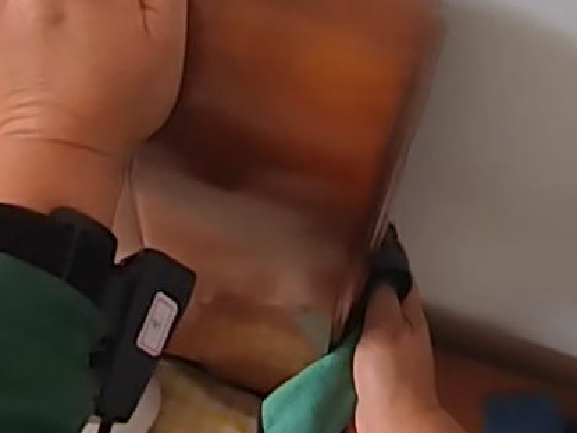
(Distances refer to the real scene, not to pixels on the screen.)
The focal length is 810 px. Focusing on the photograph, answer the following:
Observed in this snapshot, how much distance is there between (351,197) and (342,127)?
0.033 metres

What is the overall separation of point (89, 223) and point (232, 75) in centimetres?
8.8

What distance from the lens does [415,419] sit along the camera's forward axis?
1.582 feet

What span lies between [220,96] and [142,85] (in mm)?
41

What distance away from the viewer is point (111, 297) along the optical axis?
334 mm

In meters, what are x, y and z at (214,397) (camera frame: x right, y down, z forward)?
(-0.070, 0.177, 0.840)

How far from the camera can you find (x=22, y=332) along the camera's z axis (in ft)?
0.902

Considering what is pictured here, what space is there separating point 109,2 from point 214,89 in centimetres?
6.3

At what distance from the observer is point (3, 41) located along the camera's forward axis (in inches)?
12.71

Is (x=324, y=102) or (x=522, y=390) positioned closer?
(x=324, y=102)

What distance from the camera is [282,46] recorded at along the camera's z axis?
0.343 metres

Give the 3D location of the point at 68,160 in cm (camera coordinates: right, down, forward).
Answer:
(-8.2, -2.2, 31.9)

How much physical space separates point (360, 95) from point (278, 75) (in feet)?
0.120

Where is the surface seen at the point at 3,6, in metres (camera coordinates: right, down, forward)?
(-0.108, -0.081, 0.320)

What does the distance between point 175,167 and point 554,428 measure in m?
0.540

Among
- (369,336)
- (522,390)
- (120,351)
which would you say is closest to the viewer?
(120,351)

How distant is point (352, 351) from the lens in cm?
52.2

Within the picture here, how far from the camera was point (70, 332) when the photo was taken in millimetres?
295

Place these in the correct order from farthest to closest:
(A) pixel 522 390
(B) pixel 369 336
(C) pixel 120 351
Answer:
(A) pixel 522 390, (B) pixel 369 336, (C) pixel 120 351

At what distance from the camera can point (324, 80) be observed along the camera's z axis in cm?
34.2

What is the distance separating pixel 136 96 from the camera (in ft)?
1.085

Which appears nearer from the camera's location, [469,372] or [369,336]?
[369,336]

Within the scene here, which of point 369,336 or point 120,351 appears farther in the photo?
point 369,336
